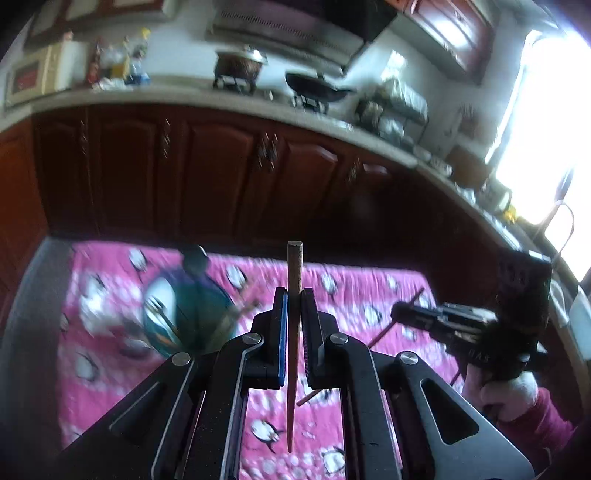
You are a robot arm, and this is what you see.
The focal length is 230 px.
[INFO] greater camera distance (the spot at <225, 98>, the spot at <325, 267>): the spot at <225, 98>
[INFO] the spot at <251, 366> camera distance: 7.0 centimetres
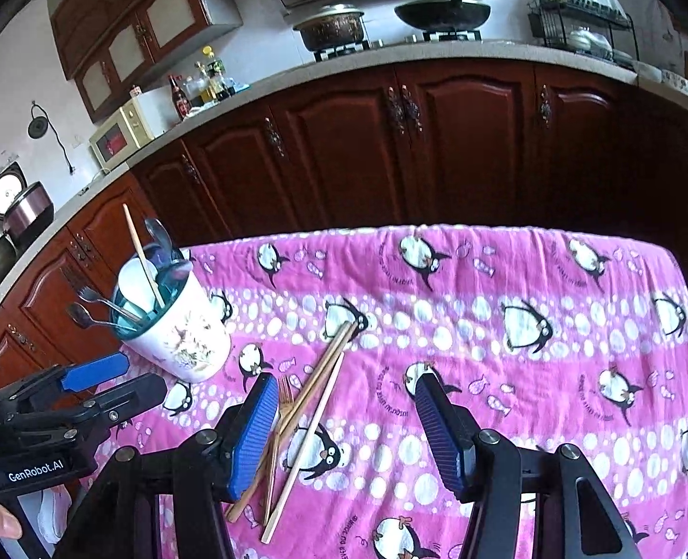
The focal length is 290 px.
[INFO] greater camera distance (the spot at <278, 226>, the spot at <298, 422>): the spot at <278, 226>
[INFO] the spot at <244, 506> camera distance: 18.7 centimetres
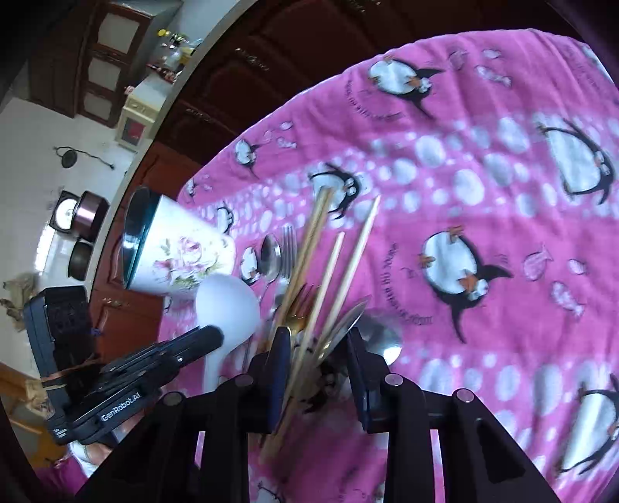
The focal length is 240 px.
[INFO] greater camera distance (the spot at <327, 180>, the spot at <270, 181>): the spot at <270, 181>
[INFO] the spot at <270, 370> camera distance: 8.9 centimetres
